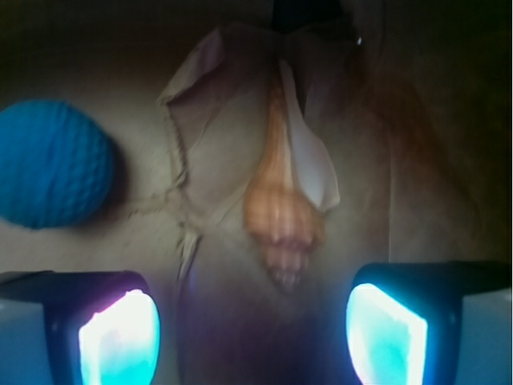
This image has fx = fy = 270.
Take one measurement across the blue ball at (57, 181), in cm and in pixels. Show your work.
Physical span ≈ 3.8 cm
Endpoints: (57, 100), (57, 226)
Span in the image = 226 - 100 = 126 px
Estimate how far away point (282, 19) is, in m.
0.104
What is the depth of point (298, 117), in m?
0.103
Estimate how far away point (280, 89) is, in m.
0.106
